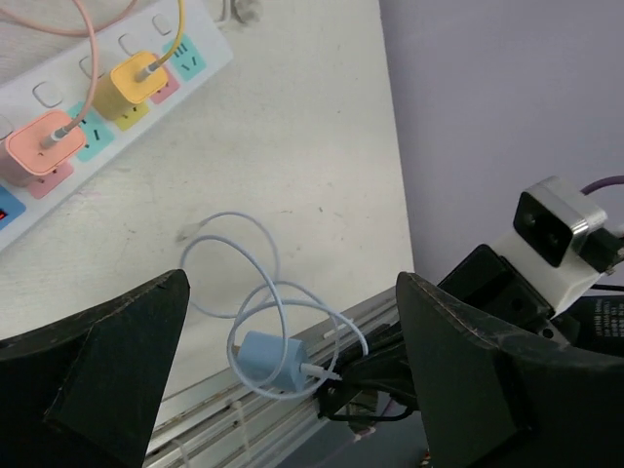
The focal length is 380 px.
To push the white power strip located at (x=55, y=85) out of the shot without it ever being centred, should the camera turn left or right?

right

For a narrow frame that holds only half the photo, left or right, which half should go in so the white power strip is excluded?

right

If you ran np.fliplr on the photo, which side would the yellow plug appear on, left or right?

right

To push the yellow plug toward the gripper, which side of it should your hand go on, left or right, as seen from the camera?

left

